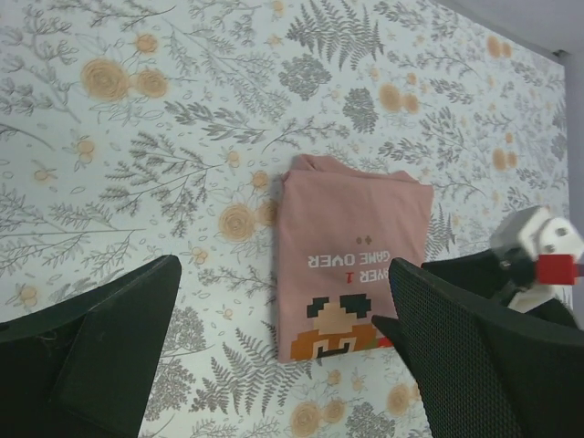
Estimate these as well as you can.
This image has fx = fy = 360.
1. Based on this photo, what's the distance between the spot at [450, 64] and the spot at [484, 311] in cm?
59.0 cm
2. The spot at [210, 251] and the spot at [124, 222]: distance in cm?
8.6 cm
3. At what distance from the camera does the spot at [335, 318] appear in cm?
40.1 cm
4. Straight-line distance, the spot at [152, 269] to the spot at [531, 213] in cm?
23.9 cm
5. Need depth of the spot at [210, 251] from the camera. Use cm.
36.4 cm
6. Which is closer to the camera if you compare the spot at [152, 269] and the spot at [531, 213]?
the spot at [152, 269]
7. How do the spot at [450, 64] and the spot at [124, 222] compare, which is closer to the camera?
the spot at [124, 222]
